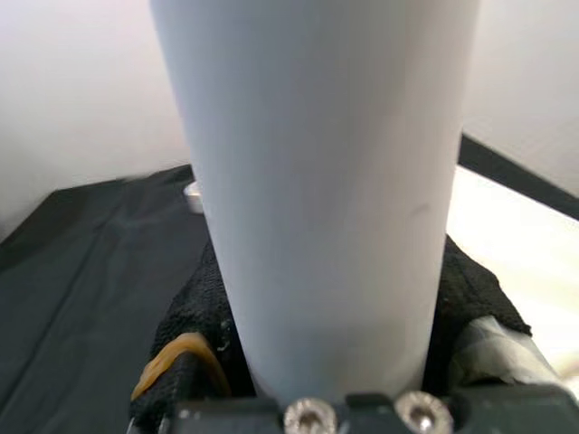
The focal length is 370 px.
Query: Which has more distance from the camera: the spot at x=91, y=217 or the spot at x=450, y=389?
Result: the spot at x=91, y=217
Query: So how far away from us is the spot at x=327, y=97 in this picture?
Result: 47 millimeters
Query: What's the distance to the spot at x=448, y=300 from the camera position?
Result: 64 millimeters
Query: Distance of the spot at x=15, y=357 from the lens?
Result: 372 millimeters
Query: What's the range from the camera to the spot at x=315, y=320?
Result: 62 millimeters
